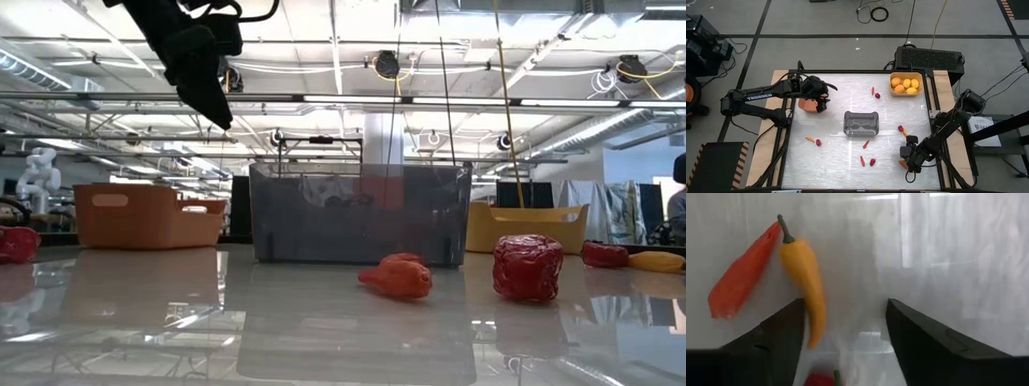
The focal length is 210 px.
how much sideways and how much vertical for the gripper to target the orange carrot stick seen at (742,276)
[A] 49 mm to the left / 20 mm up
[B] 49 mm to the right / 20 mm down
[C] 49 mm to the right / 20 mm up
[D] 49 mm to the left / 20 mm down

[A]

